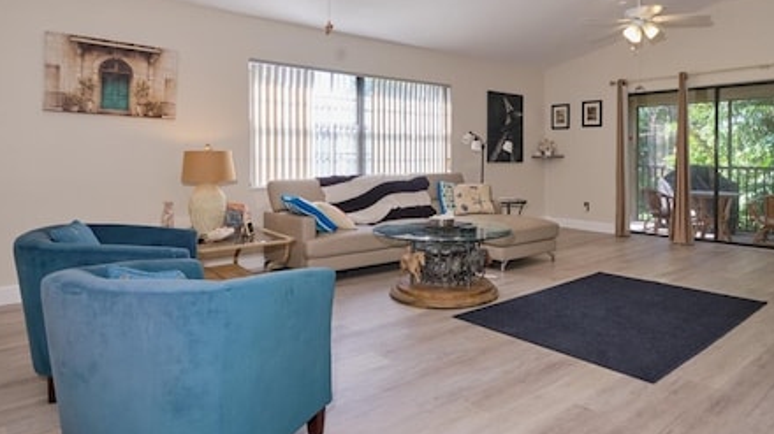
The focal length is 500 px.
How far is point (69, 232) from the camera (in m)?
2.393
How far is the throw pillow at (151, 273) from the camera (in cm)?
168.1
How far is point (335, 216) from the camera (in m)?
4.680
